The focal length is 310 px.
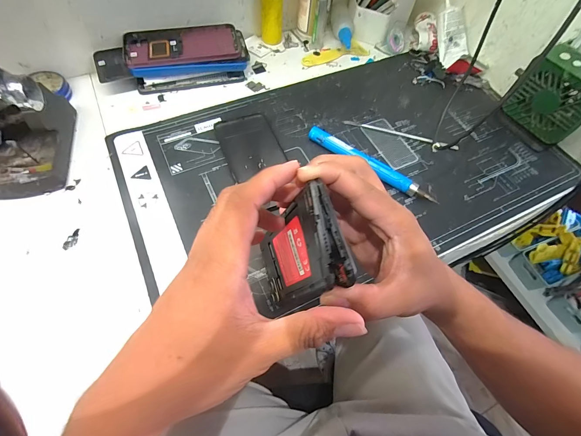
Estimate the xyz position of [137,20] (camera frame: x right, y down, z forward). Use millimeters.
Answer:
(-231, -299, 462)

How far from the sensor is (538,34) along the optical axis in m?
0.441

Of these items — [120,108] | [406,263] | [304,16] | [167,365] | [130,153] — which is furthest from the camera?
[304,16]

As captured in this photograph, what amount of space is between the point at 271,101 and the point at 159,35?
19.8 centimetres

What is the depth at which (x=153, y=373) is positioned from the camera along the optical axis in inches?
6.20

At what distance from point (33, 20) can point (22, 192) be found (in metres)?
0.252

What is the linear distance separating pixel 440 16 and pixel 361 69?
159 millimetres

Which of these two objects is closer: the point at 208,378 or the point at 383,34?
the point at 208,378

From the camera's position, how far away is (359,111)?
1.563 feet

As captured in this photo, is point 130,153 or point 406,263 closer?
point 406,263

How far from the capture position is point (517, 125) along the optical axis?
1.545ft

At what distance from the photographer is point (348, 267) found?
0.620 ft

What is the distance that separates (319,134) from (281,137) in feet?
0.179

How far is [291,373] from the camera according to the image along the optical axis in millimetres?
996

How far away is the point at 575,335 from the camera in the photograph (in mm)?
787

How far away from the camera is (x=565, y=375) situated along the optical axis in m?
0.253

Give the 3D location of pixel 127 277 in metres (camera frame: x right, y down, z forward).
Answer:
(-0.173, 0.063, 0.325)

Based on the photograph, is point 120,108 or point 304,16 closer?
point 120,108

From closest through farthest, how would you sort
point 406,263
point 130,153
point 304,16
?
point 406,263 < point 130,153 < point 304,16

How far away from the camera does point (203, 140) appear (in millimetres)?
432

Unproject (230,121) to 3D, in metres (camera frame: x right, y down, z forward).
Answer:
(-0.088, -0.140, 0.446)

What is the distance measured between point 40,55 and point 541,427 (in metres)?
0.758

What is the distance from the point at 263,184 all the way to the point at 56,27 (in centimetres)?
46.8
